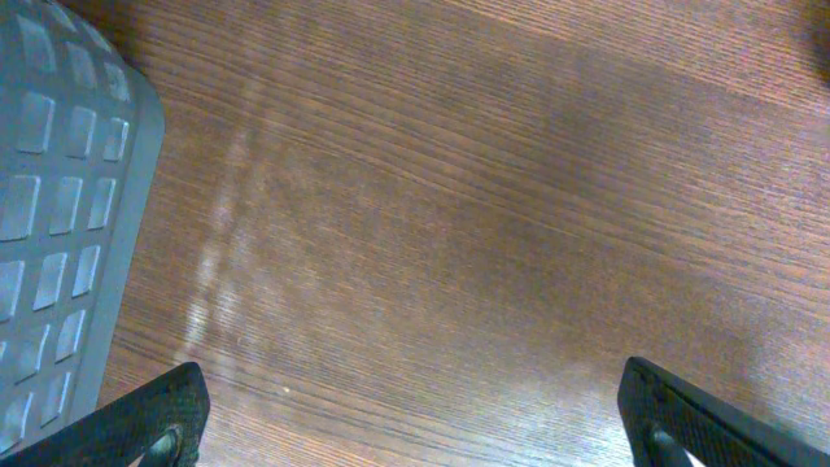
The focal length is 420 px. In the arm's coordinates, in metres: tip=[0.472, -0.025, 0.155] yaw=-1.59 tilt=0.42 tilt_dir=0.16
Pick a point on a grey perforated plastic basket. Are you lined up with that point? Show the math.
Grey perforated plastic basket: pixel (82, 118)
Spot straight below the gripper: (434, 279)
Offset right in the picture ≈ -0.155 m
Offset up in the picture ≈ 0.079 m
Picture right, in the arm's axes = (cos(yaw), sin(yaw)) = (cos(-1.59), sin(-1.59)) = (-0.019, -1.000)
Picture up, in the arm's axes = (-sin(yaw), cos(yaw)) = (1.000, -0.019)
Move = offset right × picture right + offset up × picture up = -0.155 × (-0.019, -1.000) + 0.079 × (1.000, -0.019) = (0.082, 0.153) m
Goal = tip + move = (0.472, -0.025) + (0.082, 0.153) = (0.554, 0.128) m
Distance to move = √(0.082² + 0.153²) = 0.174 m
Lined up (within 0.02 m)? 0.174 ≥ 0.02, so no
